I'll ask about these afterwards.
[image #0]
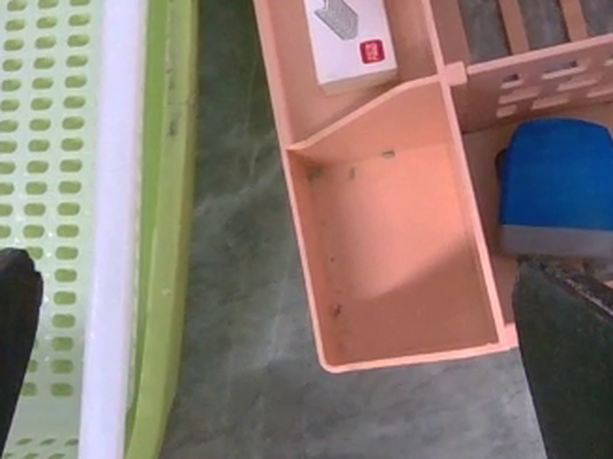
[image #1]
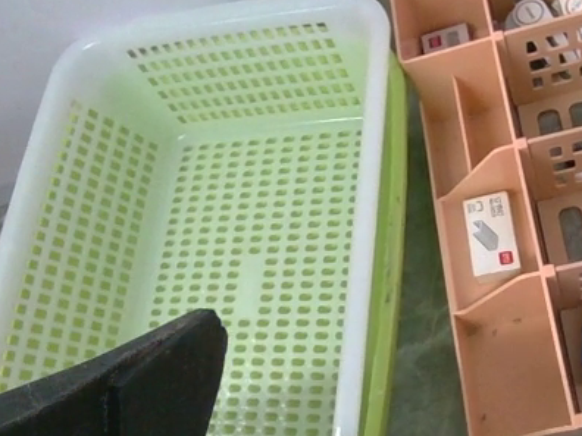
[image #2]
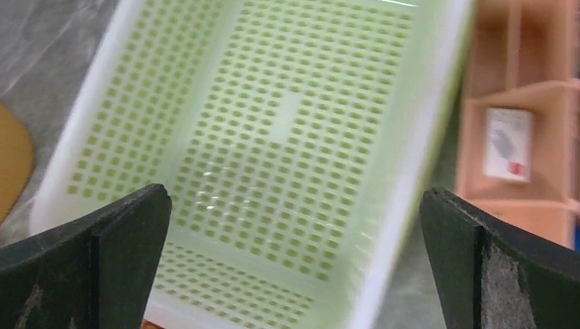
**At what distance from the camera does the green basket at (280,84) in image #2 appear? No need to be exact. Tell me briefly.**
About 41 cm.

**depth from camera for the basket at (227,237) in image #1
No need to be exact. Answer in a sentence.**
I'd say 53 cm.

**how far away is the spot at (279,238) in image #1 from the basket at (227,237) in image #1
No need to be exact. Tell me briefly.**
~4 cm

